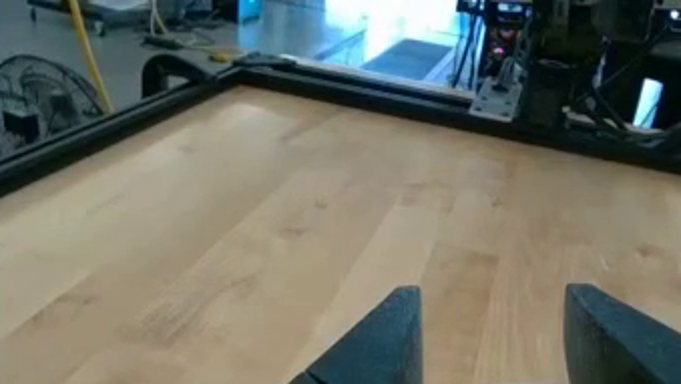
**What's the depth to point (x=489, y=242), in cm?**
50.1 centimeters.

**Are the camera and point (x=515, y=45) separated by more than 100 centimeters?**
No.

**distance from camera to point (x=133, y=364), in cm?**
34.6 centimeters.

**Determine whether point (x=545, y=244) is located at a distance greater than 90 centimeters from the camera.**
No.

**Can you tell how far point (x=607, y=194) is from the camera, in cm?**
61.7 centimeters.

